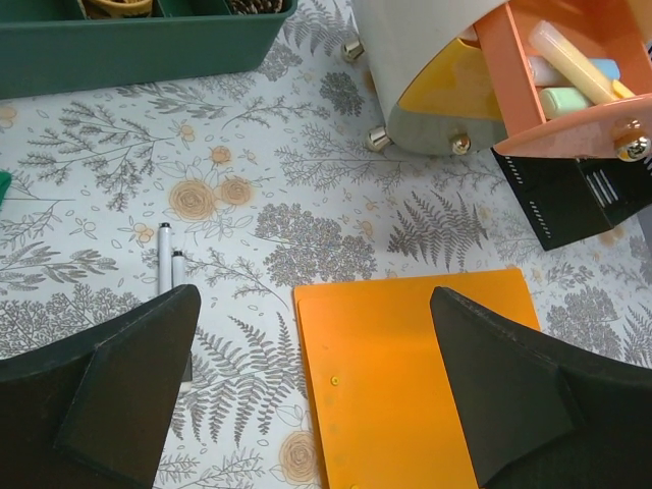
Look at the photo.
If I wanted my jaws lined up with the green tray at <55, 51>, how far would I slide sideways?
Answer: Left: 19.1 centimetres
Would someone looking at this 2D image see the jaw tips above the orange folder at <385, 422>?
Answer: Yes
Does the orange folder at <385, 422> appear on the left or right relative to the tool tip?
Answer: Right
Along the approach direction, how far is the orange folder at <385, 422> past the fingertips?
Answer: About 2.6 centimetres
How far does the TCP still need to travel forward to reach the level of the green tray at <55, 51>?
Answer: About 21.0 centimetres
